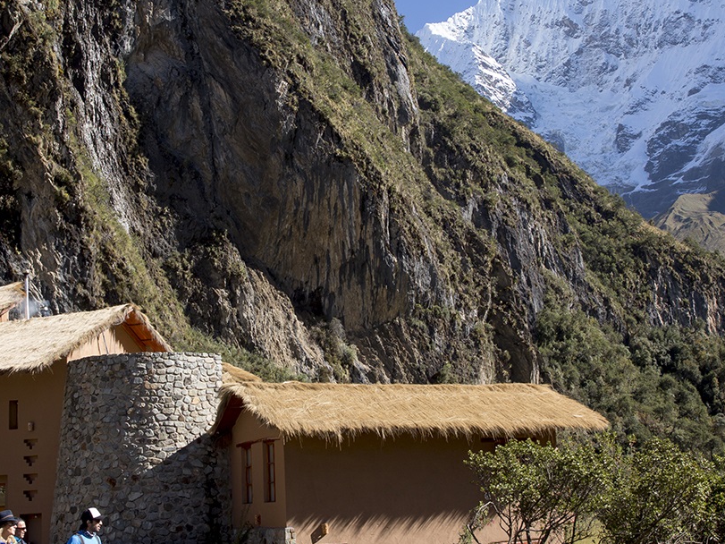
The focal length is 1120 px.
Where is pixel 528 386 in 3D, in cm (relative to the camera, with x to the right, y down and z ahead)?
(353, 245, 2402)

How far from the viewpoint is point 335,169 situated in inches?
2276

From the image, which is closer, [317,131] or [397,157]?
[317,131]

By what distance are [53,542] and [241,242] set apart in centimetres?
3346

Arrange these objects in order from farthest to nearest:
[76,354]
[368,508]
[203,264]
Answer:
[203,264] > [76,354] > [368,508]

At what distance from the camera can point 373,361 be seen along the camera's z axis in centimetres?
5901

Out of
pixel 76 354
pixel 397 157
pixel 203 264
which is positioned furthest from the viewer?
pixel 397 157

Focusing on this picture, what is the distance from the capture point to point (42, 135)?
43.5m

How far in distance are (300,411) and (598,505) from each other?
258 inches

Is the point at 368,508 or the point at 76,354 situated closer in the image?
the point at 368,508

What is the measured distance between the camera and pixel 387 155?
66.6 meters

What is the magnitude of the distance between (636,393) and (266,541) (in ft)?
181

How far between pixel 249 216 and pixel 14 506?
32680 millimetres

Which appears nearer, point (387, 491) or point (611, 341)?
point (387, 491)

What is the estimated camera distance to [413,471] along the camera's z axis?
2129cm

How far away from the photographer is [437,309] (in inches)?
2449

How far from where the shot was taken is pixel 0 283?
4006 centimetres

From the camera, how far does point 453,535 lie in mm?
21482

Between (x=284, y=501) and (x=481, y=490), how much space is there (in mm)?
3863

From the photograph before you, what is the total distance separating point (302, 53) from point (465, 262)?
56.1 feet

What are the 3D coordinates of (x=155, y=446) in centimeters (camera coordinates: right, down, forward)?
(-410, 345, 2200)

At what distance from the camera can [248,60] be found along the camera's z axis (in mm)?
56607

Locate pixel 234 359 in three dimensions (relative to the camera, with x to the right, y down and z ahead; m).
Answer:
(-5.58, 3.79, 48.56)
